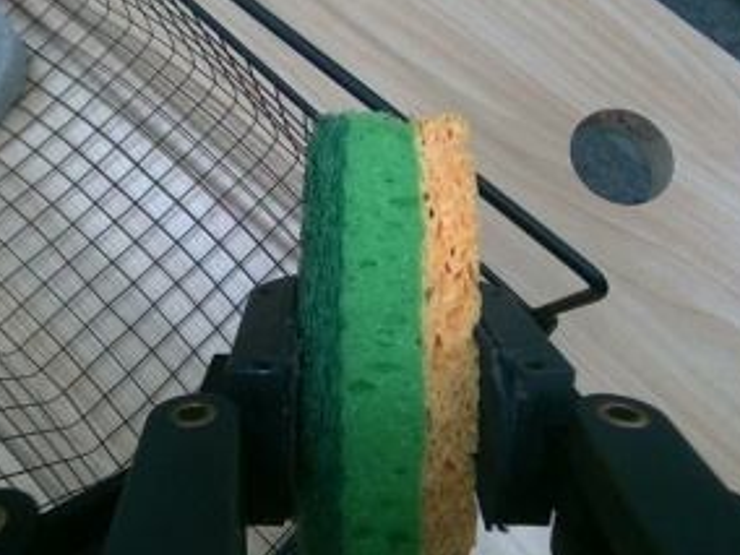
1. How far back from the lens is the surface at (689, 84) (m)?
around 0.289 meters
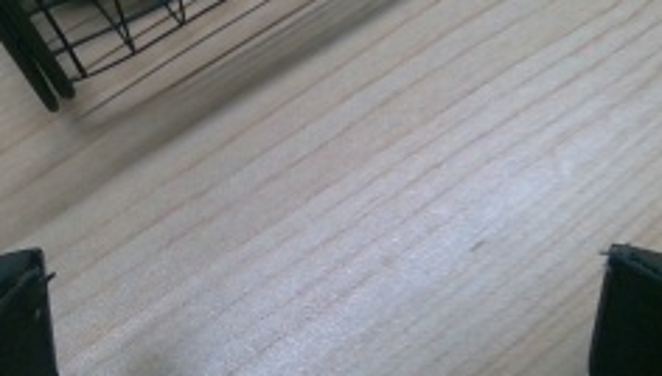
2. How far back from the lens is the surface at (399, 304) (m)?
around 0.132 meters
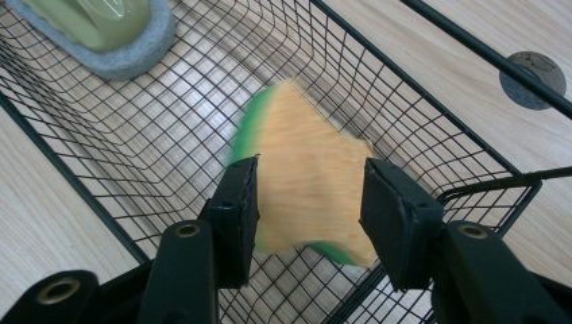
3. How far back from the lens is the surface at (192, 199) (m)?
around 0.204 meters
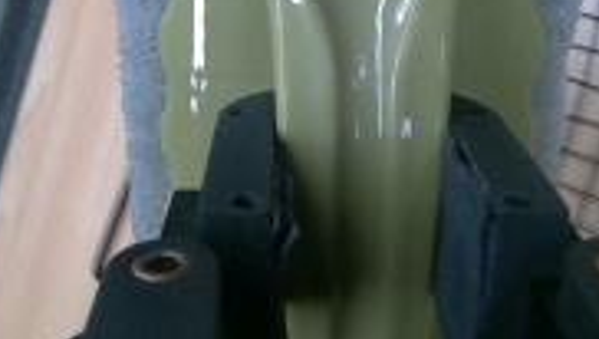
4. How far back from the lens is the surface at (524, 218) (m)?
around 0.077 meters
